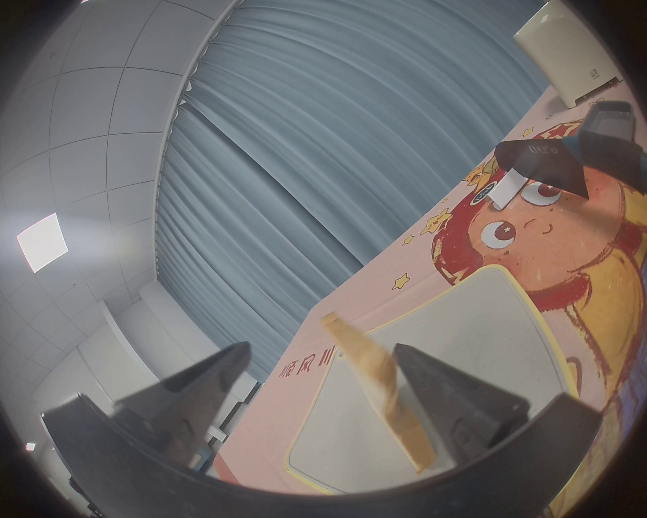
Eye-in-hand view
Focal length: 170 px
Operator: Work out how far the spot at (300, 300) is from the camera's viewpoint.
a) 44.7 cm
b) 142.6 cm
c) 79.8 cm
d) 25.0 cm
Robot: b) 142.6 cm
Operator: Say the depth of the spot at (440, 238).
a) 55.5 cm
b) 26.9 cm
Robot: b) 26.9 cm
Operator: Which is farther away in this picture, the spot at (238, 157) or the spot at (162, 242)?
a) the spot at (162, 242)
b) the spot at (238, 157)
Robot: a) the spot at (162, 242)
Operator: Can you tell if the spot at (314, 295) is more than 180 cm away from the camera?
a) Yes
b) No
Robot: b) No
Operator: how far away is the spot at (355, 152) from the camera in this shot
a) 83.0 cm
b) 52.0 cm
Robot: a) 83.0 cm
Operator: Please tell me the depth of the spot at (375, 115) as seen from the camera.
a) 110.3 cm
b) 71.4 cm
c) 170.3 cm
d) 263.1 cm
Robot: b) 71.4 cm
